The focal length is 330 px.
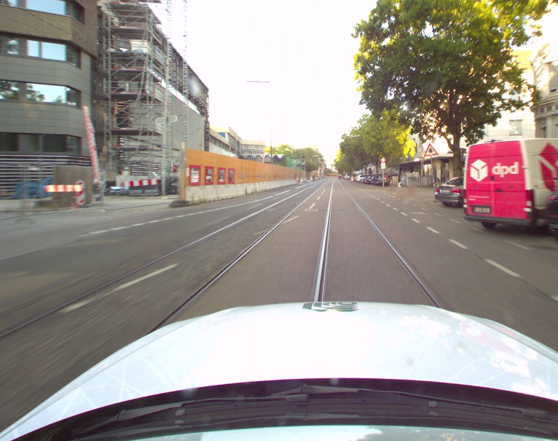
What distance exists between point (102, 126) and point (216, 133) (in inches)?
2028

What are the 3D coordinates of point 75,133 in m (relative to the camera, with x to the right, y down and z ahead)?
(-14.74, -6.48, 26.31)

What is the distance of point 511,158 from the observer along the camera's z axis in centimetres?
752

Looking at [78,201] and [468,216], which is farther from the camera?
[78,201]

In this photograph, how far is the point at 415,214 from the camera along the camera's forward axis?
486 inches

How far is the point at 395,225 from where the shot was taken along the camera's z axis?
31.6 feet

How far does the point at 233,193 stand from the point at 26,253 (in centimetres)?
1776

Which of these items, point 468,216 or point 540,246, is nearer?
point 540,246

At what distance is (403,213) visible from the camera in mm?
12549

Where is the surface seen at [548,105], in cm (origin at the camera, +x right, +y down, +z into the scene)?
(1470, -605, 1565)

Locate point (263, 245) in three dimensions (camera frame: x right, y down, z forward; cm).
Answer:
(-27, 50, 728)

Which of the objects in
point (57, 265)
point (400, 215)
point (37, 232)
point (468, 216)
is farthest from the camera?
point (400, 215)

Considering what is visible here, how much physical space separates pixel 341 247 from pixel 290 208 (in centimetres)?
821

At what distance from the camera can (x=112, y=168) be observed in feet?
107

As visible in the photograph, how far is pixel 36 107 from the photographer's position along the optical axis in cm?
2456

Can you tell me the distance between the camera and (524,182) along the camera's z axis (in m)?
7.32

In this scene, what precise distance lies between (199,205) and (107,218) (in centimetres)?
482

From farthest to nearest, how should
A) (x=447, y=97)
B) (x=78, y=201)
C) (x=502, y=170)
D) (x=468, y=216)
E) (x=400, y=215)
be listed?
1. (x=78, y=201)
2. (x=447, y=97)
3. (x=400, y=215)
4. (x=468, y=216)
5. (x=502, y=170)

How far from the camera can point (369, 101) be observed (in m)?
15.2

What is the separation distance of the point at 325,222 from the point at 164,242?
4614mm

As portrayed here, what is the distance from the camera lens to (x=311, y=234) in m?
8.35

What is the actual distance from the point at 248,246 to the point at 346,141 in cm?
4622

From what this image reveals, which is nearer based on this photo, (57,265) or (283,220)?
(57,265)
